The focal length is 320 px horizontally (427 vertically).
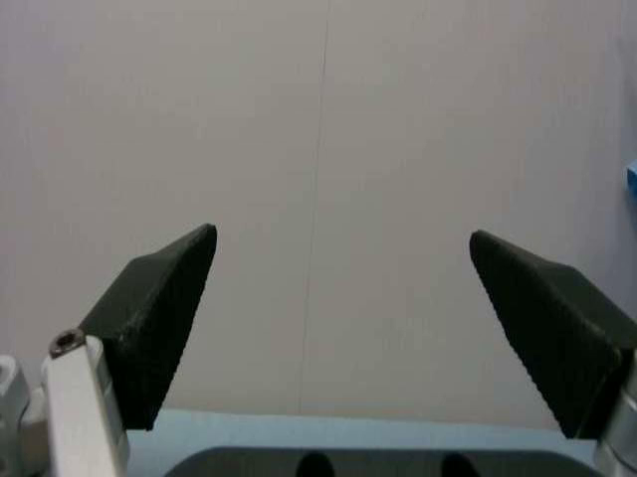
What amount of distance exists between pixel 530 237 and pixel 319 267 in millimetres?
389

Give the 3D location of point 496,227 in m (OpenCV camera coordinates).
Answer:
(0.329, -0.018, 0.587)

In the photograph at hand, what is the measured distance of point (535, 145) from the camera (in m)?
0.59

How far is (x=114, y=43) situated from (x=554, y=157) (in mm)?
781

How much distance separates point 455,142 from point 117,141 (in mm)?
571

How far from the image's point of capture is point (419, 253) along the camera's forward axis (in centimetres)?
57.9

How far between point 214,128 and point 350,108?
0.23m

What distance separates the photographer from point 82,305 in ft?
1.67

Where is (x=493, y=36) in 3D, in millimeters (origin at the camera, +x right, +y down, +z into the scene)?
(323, -279, 584)

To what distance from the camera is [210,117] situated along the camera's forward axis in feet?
1.76

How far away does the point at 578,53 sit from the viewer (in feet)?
1.98

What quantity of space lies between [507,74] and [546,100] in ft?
0.28

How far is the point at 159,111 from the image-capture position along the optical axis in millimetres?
532

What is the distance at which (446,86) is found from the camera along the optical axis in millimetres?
568

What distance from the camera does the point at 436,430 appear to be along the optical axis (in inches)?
22.60

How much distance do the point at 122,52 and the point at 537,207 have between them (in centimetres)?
74.9

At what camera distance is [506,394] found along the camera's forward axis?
0.61 meters

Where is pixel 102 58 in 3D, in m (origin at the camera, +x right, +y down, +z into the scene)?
(-0.345, -0.221, 0.519)
